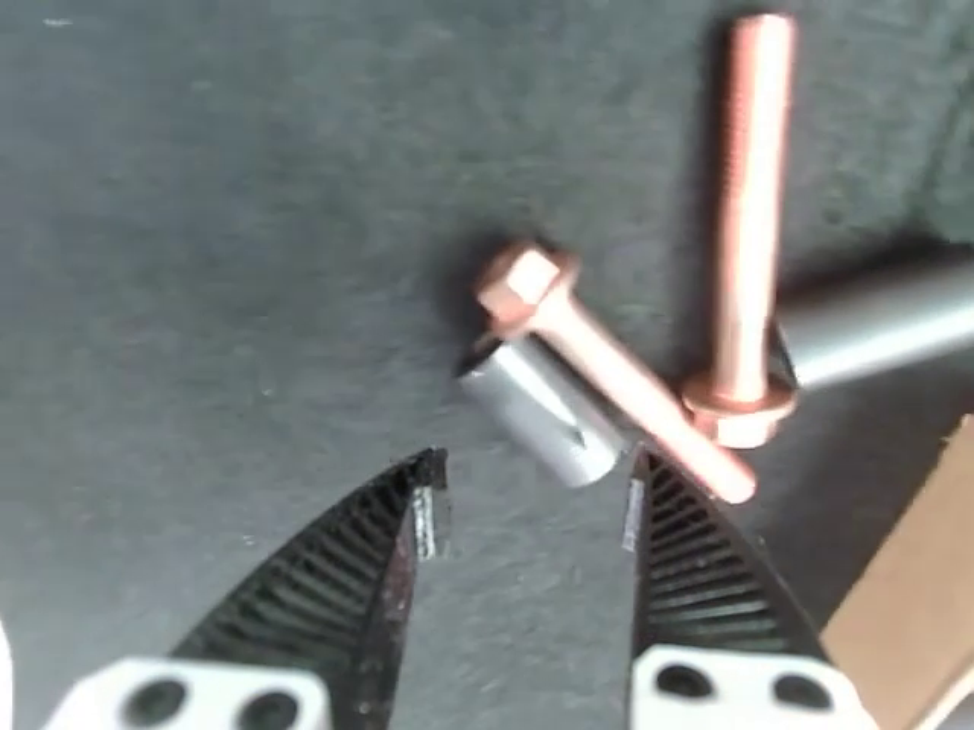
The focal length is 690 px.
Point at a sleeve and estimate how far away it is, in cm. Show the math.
Pixel: (542, 406)
Endpoints: (516, 440), (576, 377)
Span in pixels = sqrt((576 - 516)^2 + (440 - 377)^2) = 87 px
True span: about 2.0 cm
Distance from the camera = focal length * true span / span in pixels = 690 * 2.0 / 87 = 15.9 cm
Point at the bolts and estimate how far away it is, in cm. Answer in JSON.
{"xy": [752, 184], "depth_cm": 13.5}
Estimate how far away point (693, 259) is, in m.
0.153
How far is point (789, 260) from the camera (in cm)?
15.2
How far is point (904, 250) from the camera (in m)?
0.150
